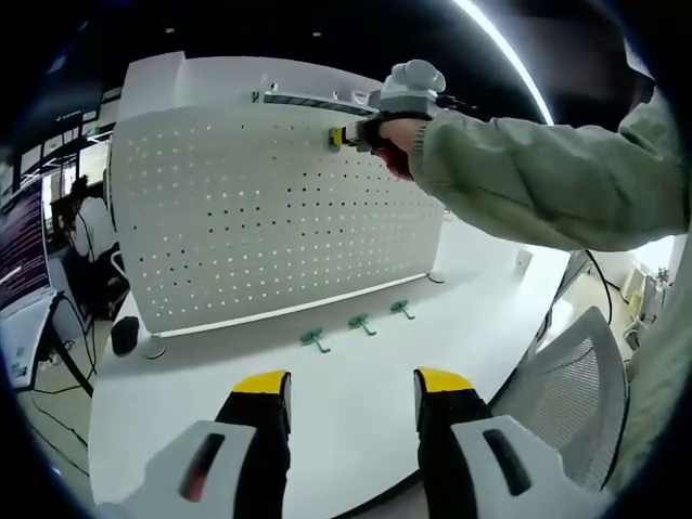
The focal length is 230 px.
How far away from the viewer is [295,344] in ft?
1.15

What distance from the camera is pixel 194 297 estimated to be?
1.046 feet

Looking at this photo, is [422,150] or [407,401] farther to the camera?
[407,401]

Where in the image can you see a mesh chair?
[574, 379]

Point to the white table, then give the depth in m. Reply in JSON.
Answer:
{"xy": [357, 401], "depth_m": 0.257}

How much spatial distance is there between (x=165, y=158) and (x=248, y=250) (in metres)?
0.20

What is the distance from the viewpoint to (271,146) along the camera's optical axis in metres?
0.30

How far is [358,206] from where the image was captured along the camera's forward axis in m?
0.43

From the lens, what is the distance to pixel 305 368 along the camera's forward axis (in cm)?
30.3

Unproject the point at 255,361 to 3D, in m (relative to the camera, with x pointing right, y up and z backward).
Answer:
(-0.137, -0.153, -0.303)

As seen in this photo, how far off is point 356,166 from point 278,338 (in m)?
0.33

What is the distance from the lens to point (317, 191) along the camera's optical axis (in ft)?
1.22

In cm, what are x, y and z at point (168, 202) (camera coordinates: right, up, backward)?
(-25.5, 8.4, -25.0)

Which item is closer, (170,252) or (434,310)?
(170,252)

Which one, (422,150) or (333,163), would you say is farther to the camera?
(333,163)

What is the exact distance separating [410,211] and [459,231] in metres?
0.87

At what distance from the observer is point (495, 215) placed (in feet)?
0.52

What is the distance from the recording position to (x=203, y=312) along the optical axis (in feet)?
1.10

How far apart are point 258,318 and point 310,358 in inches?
5.35

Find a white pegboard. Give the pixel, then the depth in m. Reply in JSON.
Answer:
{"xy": [259, 206], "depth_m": 0.331}
